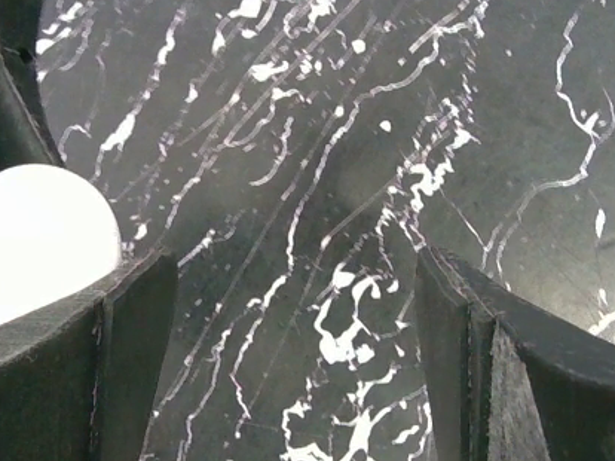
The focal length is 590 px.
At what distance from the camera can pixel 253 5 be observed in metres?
0.329

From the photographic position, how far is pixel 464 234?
0.242 meters

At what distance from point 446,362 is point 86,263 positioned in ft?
0.257

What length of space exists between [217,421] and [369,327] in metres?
0.084

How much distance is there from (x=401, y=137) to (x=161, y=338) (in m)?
0.165

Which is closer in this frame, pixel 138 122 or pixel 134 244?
pixel 134 244

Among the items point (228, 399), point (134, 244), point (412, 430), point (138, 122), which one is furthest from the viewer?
point (138, 122)

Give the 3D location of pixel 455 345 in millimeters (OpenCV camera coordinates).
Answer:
(28, 21, 110)

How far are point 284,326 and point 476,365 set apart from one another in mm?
178

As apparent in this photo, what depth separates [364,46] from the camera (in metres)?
0.288

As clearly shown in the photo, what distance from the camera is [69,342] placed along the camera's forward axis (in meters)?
0.086

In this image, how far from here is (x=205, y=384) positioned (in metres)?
0.281

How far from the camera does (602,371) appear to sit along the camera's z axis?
0.226 ft

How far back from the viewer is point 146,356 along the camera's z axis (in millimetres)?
124

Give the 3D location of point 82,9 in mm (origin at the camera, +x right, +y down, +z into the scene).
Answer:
(-157, -154, 402)

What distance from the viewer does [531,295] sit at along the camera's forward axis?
0.225 m

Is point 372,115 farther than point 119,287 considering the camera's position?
Yes

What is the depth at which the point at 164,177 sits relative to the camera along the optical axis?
12.86 inches

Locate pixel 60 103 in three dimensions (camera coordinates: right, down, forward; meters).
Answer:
(-0.163, -0.084, 0.385)

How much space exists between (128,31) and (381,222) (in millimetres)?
224

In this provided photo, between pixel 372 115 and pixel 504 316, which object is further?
pixel 372 115

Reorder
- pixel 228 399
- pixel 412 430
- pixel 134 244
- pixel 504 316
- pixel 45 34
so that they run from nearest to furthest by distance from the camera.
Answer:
pixel 504 316, pixel 412 430, pixel 228 399, pixel 134 244, pixel 45 34

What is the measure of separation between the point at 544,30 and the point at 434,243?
10.6cm
